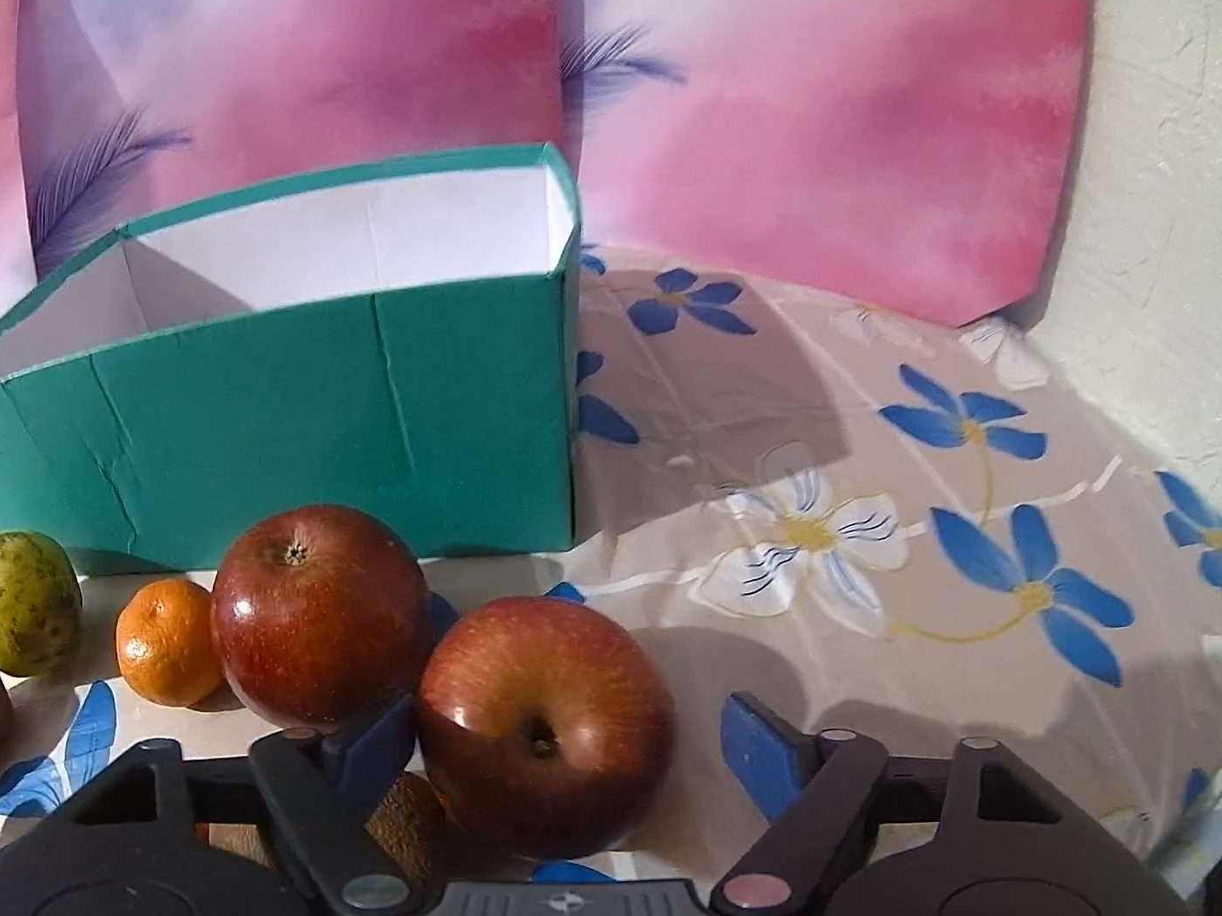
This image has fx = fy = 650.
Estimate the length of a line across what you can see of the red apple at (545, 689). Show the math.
Actual size ~ 6.2 cm
Opposite edges: (545, 597), (545, 858)
Apparent size = 858 - 597 = 261 px
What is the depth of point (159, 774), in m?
0.07
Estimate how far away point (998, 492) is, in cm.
26.0
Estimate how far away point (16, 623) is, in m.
0.17
